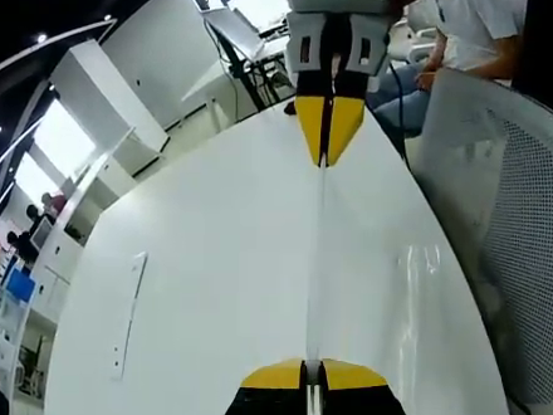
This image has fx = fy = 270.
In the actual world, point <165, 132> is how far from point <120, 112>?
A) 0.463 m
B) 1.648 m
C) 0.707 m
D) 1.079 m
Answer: D) 1.079 m
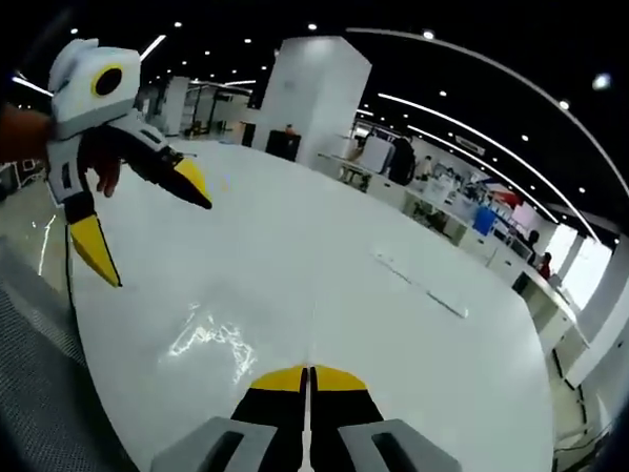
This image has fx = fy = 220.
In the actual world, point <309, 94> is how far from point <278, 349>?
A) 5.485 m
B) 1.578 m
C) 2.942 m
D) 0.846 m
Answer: C) 2.942 m
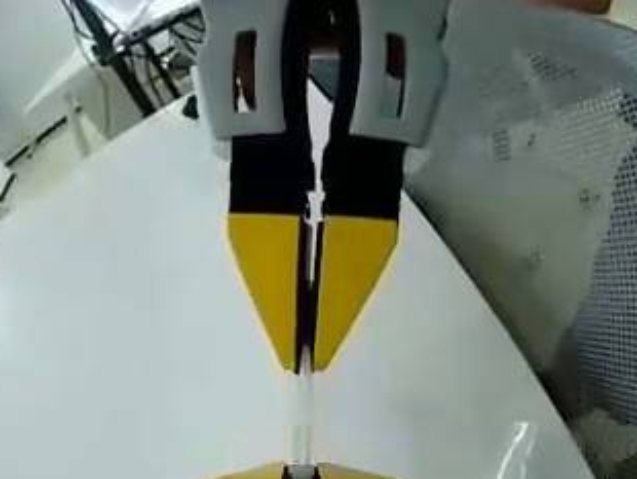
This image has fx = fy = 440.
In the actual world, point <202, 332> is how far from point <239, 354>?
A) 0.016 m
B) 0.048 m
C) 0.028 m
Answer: B) 0.048 m
